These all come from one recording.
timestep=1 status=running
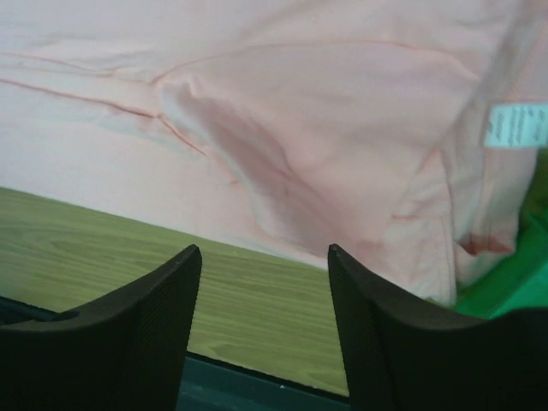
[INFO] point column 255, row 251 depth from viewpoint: 11.7 inches.
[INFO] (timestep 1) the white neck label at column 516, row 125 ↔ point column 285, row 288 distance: 8.3 inches.
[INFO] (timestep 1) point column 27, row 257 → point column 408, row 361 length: 18.8 inches.
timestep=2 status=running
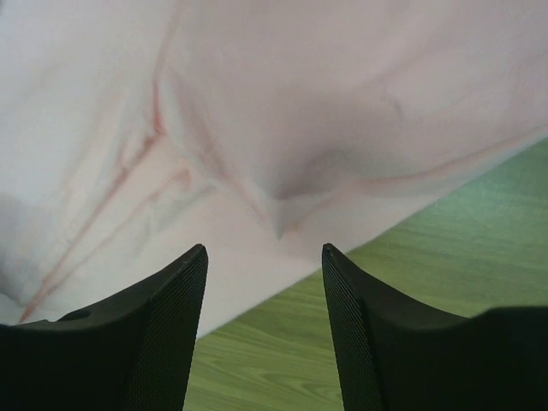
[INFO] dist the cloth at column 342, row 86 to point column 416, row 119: 1.6 inches.
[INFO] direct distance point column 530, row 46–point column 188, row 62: 6.4 inches.
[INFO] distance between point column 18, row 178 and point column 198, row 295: 8.4 inches.
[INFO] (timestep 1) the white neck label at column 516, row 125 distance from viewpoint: 7.8 inches.
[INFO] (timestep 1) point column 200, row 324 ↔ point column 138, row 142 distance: 7.8 inches.
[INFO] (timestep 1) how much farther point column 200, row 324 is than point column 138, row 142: 2.8 inches.
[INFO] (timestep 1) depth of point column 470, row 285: 9.4 inches.
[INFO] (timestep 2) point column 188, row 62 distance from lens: 7.2 inches.
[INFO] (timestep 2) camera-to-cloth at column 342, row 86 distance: 6.6 inches.
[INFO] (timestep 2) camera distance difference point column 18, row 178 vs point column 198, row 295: 4.8 inches.
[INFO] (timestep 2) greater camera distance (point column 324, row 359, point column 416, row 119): Point column 324, row 359.
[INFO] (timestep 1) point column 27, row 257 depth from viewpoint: 15.9 inches.
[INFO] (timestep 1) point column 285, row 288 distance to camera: 12.0 inches.
